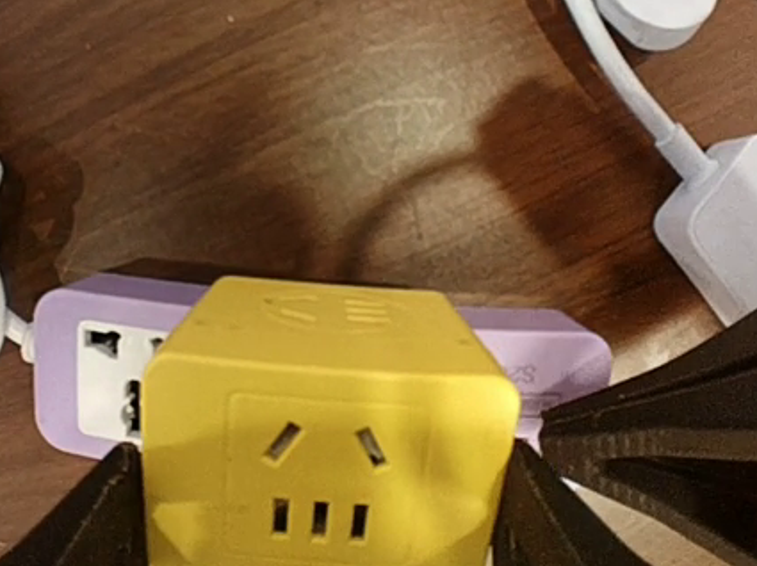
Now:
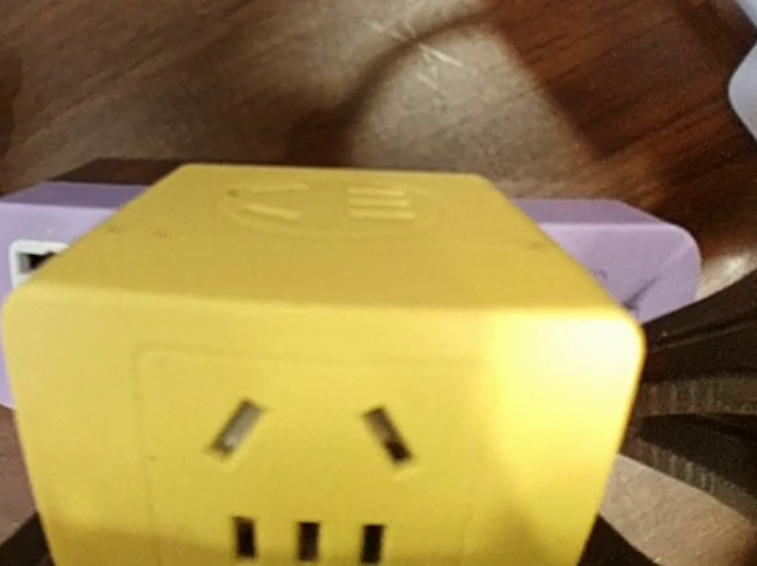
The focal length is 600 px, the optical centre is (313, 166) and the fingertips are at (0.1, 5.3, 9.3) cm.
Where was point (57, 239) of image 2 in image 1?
[119, 322]
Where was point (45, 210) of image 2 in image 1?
[109, 299]
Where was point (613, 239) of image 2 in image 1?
[542, 342]
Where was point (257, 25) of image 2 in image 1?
[278, 164]
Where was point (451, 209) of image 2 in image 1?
[414, 316]
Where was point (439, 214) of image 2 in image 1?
[405, 319]
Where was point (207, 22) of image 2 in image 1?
[239, 158]
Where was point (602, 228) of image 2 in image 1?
[533, 334]
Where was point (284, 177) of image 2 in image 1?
[299, 289]
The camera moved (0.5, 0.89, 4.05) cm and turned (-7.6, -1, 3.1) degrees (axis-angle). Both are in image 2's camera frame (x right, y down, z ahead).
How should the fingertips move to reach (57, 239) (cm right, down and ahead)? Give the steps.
Same point in image 1: (119, 322)
Lens distortion: significant, but it mostly cancels in the depth
Corrected for the turn = (119, 322) rotated by (7.6, 1, -3.1) degrees = (142, 248)
Parallax in x = 142 - 57 = 85 px
Pixels from centre = 142 - 313 = -171 px
Depth = (focal length × move right - pixels from centre × move ahead) / parallax = (600 × 0.5 - (-171) × 4.05) / 85 = (300 - (-692.55)) / 85 = 992.55 / 85 = 11.7 cm
Right of the camera ≈ -5.3 cm
Down from the camera ≈ 1.5 cm
From the fingertips = (right, down, depth) - fingertips = (-5.3, 1.5, 11.7) - (0.1, 5.3, 9.3) = (-5.4, -3.8, 2.4) cm
If I closed now, would that point be between the fingertips? no
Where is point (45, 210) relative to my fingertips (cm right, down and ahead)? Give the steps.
Same point in image 1: (109, 299)
Lens distortion: significant, but it mostly cancels in the depth
Corrected for the turn = (109, 299) rotated by (7.6, 1, -3.1) degrees = (130, 227)
Parallax in x = 130 - 45 = 85 px
Pixels from centre = 130 - 313 = -183 px
Depth = (focal length × move right - pixels from centre × move ahead) / parallax = (600 × 0.5 - (-183) × 4.05) / 85 = (300 - (-741.15)) / 85 = 1041.15 / 85 = 12.2 cm
Right of the camera ≈ -5.8 cm
Down from the camera ≈ 1.0 cm
From the fingertips = (right, down, depth) - fingertips = (-5.8, 1.0, 12.2) - (0.1, 5.3, 9.3) = (-5.9, -4.3, 2.9) cm
If I closed now, would that point be between the fingertips? no
